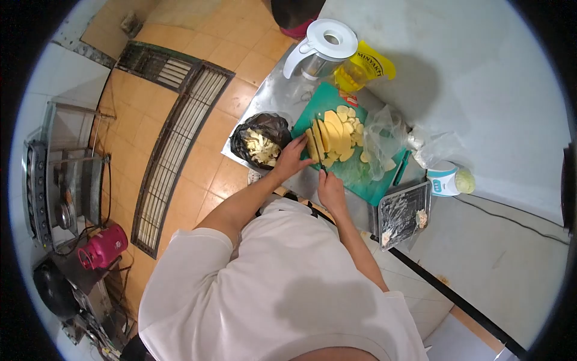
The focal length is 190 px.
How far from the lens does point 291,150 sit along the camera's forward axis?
0.553 metres

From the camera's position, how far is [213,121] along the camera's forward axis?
128.5cm

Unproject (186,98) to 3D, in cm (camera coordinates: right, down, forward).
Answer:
(-89.5, -76.2, 124.2)

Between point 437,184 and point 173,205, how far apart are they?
5.949 feet

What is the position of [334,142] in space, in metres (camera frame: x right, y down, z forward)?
(0.146, -0.157, 0.617)

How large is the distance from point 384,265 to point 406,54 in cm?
210.6

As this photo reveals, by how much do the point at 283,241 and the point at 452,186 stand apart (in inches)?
31.51

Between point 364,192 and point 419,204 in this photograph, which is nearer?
point 364,192

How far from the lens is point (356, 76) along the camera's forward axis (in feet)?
1.711

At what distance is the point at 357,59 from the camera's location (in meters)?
0.430

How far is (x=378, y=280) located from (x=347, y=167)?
1.331ft

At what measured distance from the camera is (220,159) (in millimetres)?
1366

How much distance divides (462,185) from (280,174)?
776mm

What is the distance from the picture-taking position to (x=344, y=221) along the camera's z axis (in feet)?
1.520

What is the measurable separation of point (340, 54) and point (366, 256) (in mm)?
515

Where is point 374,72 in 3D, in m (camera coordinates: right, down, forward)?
(0.241, -0.340, 0.429)

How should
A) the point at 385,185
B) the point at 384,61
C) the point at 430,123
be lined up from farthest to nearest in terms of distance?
the point at 385,185
the point at 430,123
the point at 384,61

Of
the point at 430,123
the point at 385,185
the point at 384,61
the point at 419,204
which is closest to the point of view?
the point at 384,61

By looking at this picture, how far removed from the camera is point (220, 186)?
1.419m

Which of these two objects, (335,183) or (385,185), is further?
(385,185)

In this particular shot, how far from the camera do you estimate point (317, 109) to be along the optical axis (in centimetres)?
60.1

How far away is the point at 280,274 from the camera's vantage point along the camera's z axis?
0.212m
